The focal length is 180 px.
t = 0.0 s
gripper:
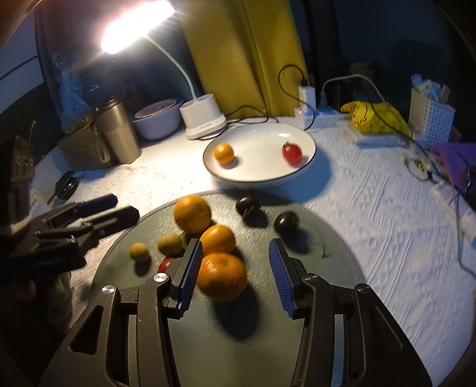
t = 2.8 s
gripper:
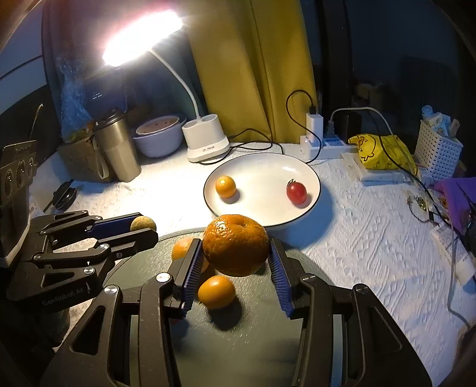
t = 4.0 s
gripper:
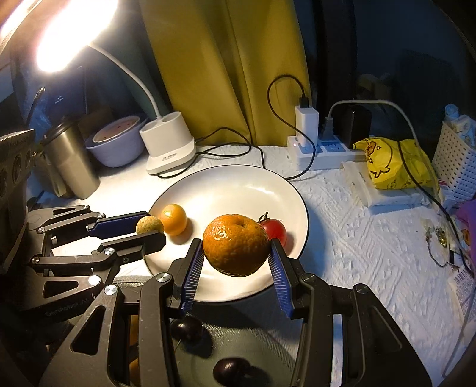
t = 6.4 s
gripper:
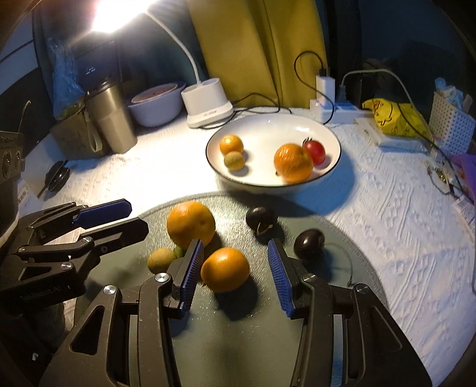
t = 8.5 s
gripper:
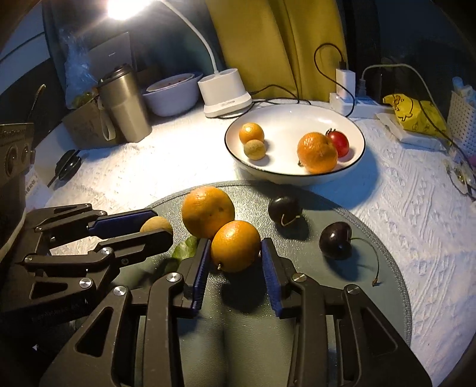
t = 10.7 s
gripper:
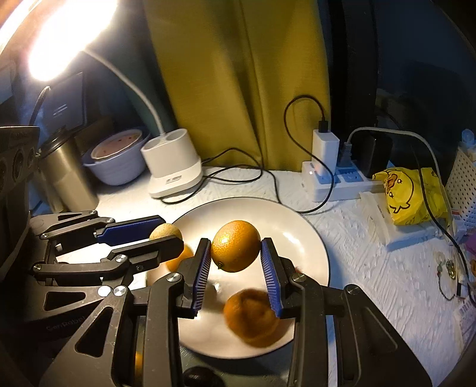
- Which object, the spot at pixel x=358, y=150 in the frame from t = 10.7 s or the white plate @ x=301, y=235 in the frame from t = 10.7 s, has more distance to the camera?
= spot at pixel x=358, y=150 in the frame from t = 10.7 s
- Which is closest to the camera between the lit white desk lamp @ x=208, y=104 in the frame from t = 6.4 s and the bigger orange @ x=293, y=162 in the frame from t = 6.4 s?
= bigger orange
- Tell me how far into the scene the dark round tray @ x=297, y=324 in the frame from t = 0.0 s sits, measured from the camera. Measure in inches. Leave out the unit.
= 4.7
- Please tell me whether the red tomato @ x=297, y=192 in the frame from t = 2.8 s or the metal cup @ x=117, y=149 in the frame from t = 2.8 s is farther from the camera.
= metal cup
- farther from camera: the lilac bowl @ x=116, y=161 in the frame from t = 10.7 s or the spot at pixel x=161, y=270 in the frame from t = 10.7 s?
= lilac bowl @ x=116, y=161 in the frame from t = 10.7 s
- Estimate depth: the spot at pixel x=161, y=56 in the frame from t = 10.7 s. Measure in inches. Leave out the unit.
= 8.4
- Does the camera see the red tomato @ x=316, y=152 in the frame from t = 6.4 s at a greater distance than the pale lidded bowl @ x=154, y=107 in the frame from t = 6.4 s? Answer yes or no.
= No.
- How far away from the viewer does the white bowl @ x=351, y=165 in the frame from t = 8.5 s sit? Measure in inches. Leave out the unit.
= 5.8
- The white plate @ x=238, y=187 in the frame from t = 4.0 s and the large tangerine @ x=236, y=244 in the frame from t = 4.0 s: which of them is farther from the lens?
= white plate
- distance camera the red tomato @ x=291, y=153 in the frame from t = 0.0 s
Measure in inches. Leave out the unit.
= 9.9
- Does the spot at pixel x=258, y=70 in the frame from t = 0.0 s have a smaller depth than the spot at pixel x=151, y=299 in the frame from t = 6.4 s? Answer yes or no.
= No.
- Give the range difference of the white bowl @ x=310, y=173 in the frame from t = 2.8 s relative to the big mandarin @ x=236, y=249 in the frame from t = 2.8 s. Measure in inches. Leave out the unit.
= 7.0
